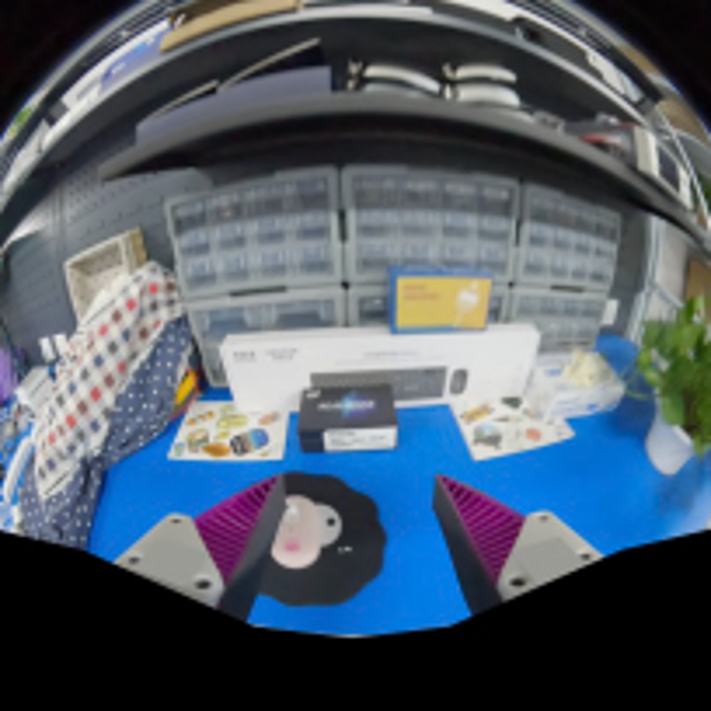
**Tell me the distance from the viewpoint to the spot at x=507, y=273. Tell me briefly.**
About 47 cm from the camera.

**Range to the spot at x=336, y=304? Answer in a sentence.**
It's about 49 cm away.

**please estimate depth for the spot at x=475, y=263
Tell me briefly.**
Approximately 46 cm.

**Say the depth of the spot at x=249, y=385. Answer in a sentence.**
The spot at x=249, y=385 sits about 49 cm away.

